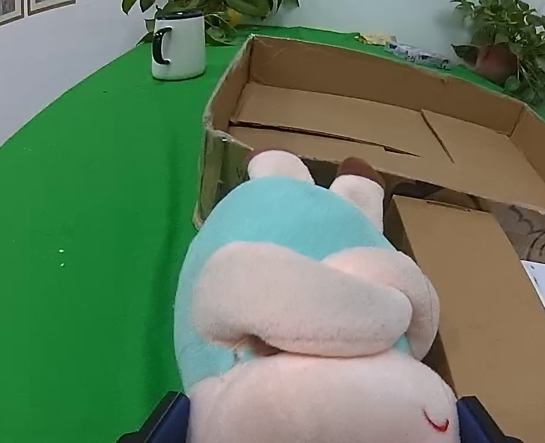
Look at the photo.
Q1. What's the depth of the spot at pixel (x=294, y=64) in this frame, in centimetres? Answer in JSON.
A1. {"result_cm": 49.7}

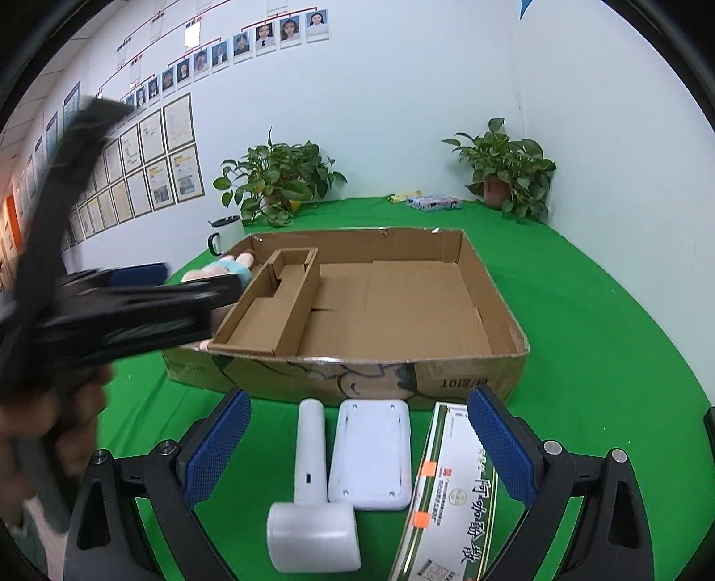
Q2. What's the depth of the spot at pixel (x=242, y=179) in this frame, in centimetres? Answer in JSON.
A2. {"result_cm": 103.8}

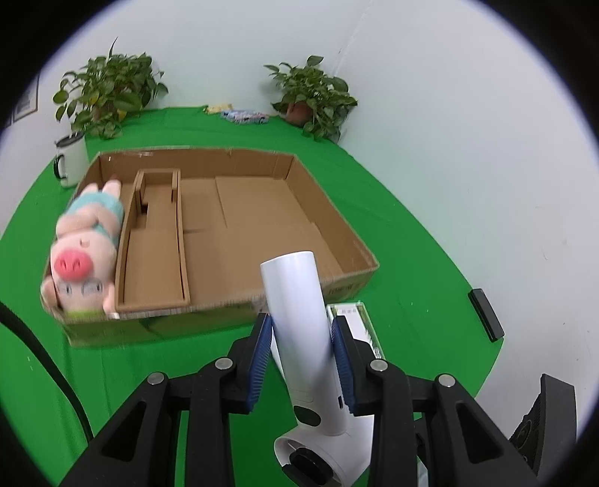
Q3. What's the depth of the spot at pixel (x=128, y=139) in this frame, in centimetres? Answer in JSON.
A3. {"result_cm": 49.8}

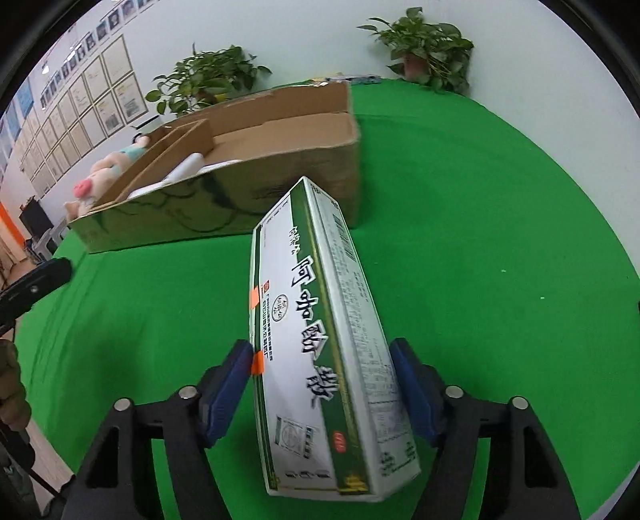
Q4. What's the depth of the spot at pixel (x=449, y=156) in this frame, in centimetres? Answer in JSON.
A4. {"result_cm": 28.5}

